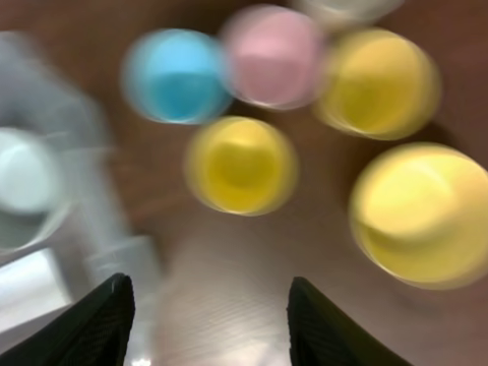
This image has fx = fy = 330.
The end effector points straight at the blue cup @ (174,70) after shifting 3.0 cm to the left and 4.0 cm up.
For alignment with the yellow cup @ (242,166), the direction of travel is right.
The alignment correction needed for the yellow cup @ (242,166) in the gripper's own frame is 2.9 cm to the right and 3.3 cm down.
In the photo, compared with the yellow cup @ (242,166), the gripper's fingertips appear lower.
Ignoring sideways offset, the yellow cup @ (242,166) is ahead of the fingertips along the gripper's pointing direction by 18.8 cm.
